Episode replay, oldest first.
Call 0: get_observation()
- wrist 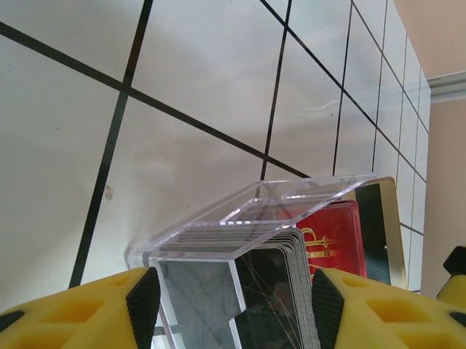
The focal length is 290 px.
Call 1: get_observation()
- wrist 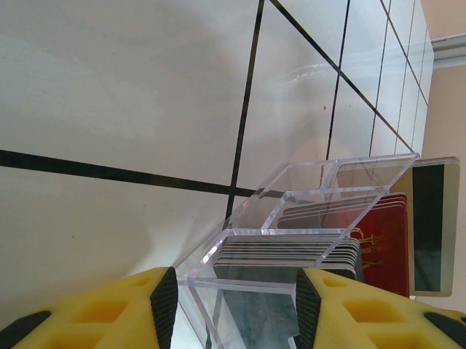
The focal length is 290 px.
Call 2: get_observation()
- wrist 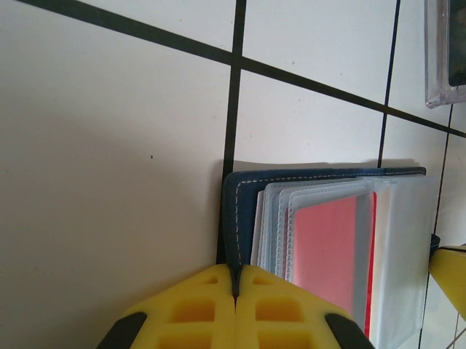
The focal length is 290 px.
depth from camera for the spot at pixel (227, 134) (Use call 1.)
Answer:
5.1 inches.
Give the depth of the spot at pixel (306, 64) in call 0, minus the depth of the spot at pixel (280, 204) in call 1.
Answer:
3.5 inches.
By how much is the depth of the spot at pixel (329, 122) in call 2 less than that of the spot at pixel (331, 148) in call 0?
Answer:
5.4 inches.
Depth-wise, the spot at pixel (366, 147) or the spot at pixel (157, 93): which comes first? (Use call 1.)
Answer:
The spot at pixel (157, 93).
